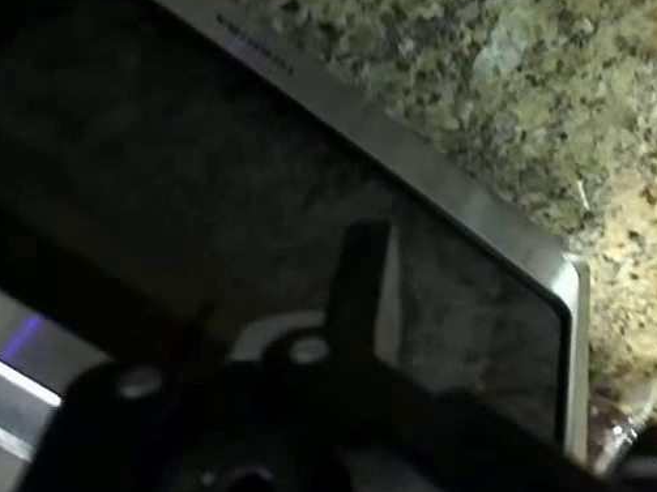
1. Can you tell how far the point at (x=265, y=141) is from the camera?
472 millimetres.
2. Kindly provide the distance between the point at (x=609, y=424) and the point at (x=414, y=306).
247 millimetres.
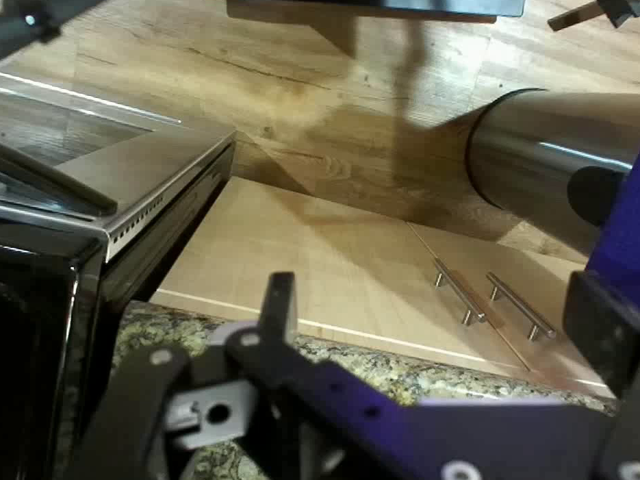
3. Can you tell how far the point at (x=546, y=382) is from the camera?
460 millimetres.
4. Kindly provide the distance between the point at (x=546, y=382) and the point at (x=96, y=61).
1093 millimetres.
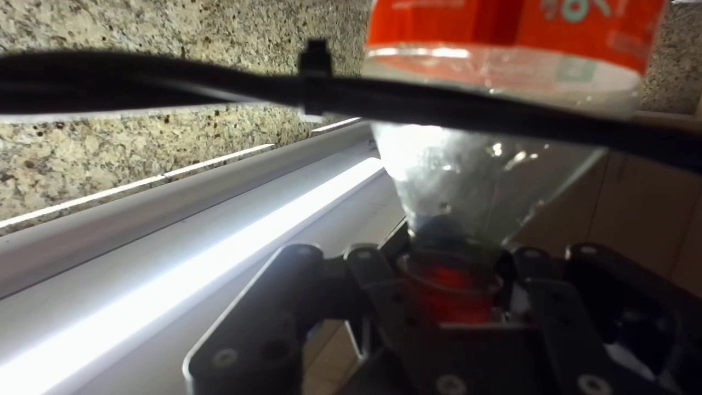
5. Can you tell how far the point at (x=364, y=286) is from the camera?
108 millimetres.
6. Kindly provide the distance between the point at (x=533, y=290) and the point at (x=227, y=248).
349 millimetres.
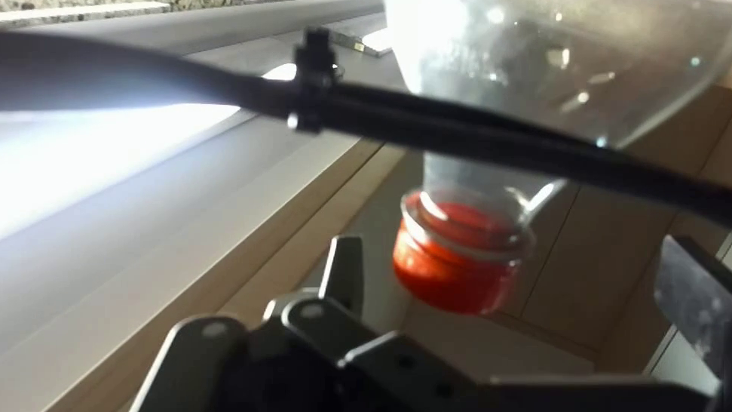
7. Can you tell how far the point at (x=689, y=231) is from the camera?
1615 millimetres.
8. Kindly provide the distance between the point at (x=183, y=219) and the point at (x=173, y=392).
265 millimetres.
